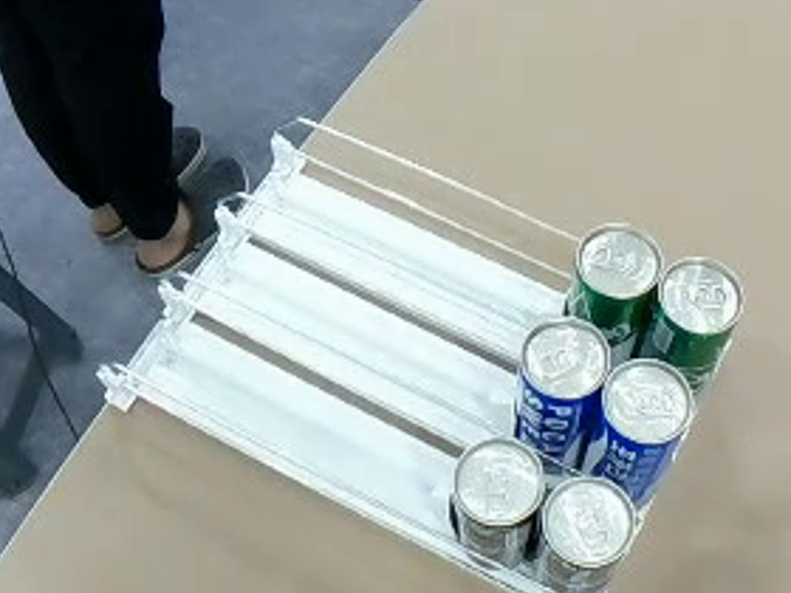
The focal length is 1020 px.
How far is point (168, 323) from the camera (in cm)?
73.2
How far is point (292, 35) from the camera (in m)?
2.02
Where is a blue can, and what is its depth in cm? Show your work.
Position in the image: (563, 360)
Edge pixels: (521, 385), (596, 398)
Size in pixels = √((596 − 521)² + (398 − 385)²) = 76 px
True size ≈ 4.2 cm
Distance from the camera = focal length × true size ÷ size in pixels = 1020 × 4.2 ÷ 76 = 56.4 cm
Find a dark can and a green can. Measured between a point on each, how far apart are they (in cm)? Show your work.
Dark can: at (495, 495), depth ≈ 56.0 cm
Green can: at (702, 292), depth ≈ 58.4 cm
Offset across the image ≈ 17.0 cm
Depth offset = 58.4 − 56.0 = 2.4 cm
Total distance = √(offset across the image² + depth offset²) = √(17.0² + 2.4²) = 17.2 cm
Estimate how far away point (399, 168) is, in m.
0.79
